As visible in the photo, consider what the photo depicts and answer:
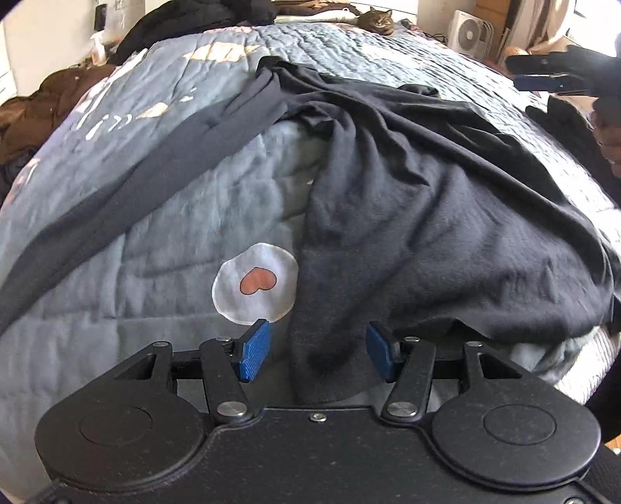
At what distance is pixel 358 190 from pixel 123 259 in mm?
219

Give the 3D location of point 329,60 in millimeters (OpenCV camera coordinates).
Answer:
(27, -490, 610)

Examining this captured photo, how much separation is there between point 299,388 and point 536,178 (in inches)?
15.48

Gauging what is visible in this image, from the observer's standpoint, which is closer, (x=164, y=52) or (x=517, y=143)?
(x=517, y=143)

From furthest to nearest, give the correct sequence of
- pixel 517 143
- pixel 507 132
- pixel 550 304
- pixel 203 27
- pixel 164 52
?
pixel 203 27 → pixel 164 52 → pixel 507 132 → pixel 517 143 → pixel 550 304

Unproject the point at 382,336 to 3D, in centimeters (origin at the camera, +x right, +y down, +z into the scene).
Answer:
(2.5, 3.2, 11.2)

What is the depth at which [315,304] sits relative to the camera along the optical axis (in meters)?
0.191

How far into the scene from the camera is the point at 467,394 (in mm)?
61

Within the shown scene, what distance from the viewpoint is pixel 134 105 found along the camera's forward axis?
0.392 m

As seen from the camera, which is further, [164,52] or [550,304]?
[164,52]

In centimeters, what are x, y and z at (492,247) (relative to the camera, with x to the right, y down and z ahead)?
(16.2, -0.8, 23.7)

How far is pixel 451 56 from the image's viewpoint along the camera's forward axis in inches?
37.84

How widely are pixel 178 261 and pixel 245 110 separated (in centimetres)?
22.8

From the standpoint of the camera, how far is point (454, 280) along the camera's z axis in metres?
0.209

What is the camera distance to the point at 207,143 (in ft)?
0.948

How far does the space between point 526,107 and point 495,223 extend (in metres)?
0.628

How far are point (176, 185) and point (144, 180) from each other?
0.035 meters

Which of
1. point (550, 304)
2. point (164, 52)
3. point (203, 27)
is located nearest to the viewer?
point (550, 304)

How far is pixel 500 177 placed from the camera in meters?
0.301

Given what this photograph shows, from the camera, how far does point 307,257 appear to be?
0.216 m

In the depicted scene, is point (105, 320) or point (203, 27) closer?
point (105, 320)

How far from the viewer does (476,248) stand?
235mm

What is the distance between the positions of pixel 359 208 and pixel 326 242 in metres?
0.050
